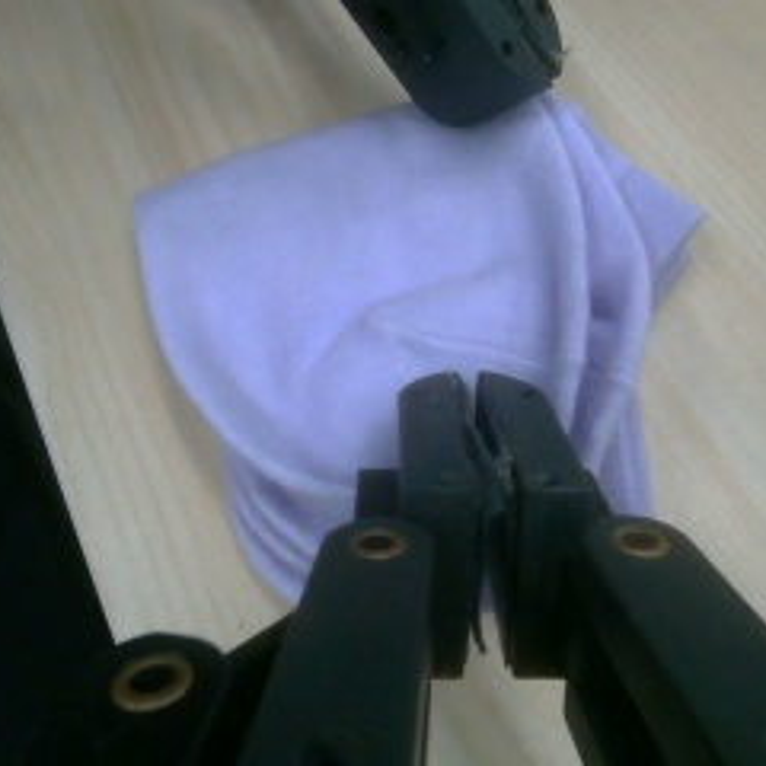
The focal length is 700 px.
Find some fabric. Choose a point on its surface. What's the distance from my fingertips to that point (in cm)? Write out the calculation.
Where the fingertips would meet: at (455, 423), depth: about 11.2 cm
Fabric: at (365, 288), depth: about 11.5 cm
Forward = object depth - fingertip depth = 11.5 - 11.2 = 0.3 cm
Right of the fingertips: about -1.5 cm
Down from the fingertips: about -2.2 cm
Total distance = sqrt(forward^2 + right^2 + down^2) = sqrt(0.3^2 + (-1.5)^2 + (-2.2)^2) = 2.7 cm
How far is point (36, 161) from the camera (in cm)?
15.9
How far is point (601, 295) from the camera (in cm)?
12.6
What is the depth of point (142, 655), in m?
0.056
